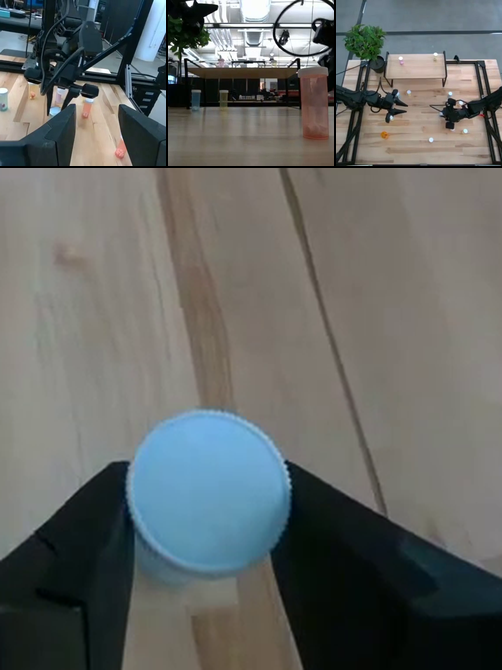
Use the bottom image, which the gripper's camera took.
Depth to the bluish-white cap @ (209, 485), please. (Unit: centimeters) 8.9 centimeters
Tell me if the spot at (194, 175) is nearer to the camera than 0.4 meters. yes
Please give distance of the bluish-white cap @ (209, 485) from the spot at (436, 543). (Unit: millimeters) 99 millimeters
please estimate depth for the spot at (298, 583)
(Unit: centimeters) 9.1 centimeters
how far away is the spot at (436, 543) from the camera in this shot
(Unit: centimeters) 16.7 centimeters
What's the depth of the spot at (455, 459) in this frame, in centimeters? 17.7 centimeters
